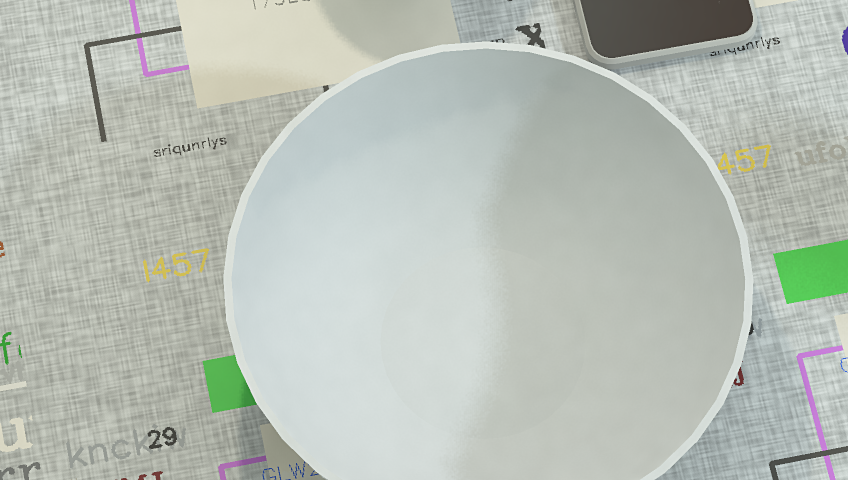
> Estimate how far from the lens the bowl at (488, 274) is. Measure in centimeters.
About 118.5 cm.
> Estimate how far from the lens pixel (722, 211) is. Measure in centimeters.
About 113.4 cm.
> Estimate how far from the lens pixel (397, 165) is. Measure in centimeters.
About 118.0 cm.
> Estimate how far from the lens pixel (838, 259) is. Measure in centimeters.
About 119.4 cm.
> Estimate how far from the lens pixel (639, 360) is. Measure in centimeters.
About 116.3 cm.
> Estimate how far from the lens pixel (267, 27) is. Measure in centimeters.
About 123.1 cm.
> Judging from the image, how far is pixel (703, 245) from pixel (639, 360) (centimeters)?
About 5.2 cm.
